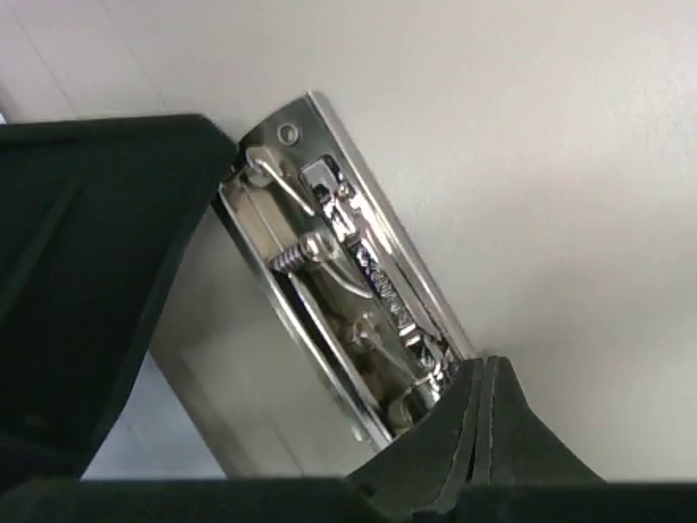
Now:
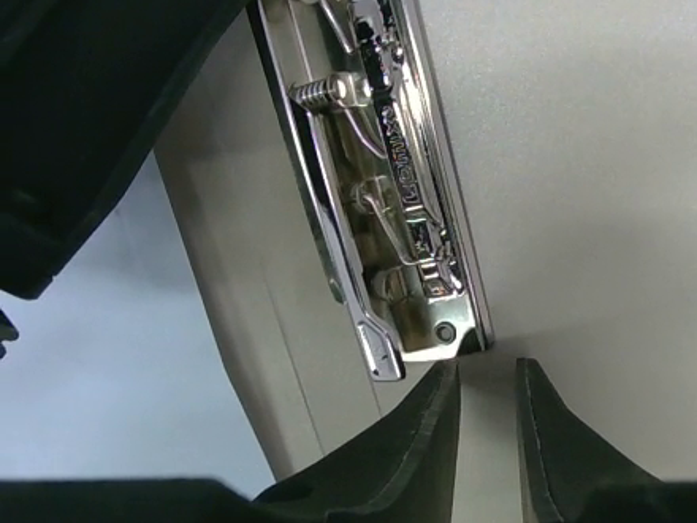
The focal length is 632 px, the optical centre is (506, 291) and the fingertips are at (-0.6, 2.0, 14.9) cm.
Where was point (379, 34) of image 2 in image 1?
[334, 190]
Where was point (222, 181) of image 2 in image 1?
[218, 361]
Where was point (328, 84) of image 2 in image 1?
[302, 246]
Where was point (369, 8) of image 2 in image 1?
[320, 172]
